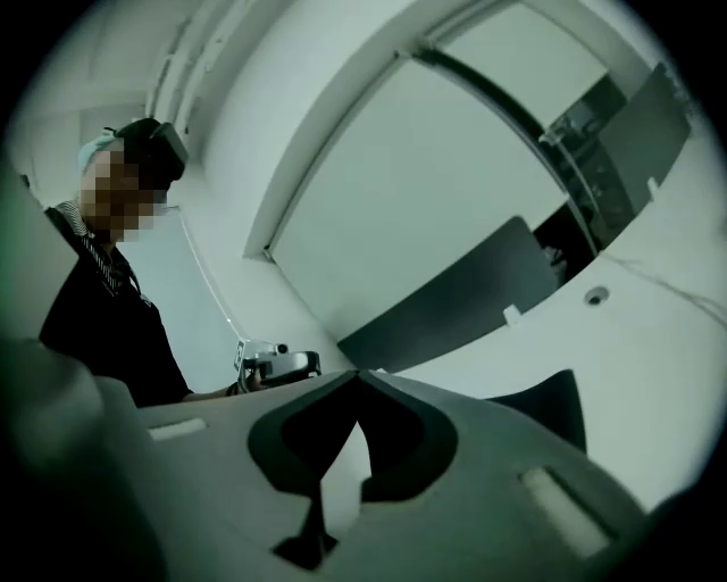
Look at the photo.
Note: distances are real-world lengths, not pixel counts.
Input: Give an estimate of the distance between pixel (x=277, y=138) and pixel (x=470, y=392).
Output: 113.8 centimetres
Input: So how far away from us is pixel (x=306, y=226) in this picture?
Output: 83.4 centimetres
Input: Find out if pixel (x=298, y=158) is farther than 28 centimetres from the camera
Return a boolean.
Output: True
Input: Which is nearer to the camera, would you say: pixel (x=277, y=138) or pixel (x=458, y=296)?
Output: Pixel (x=458, y=296)
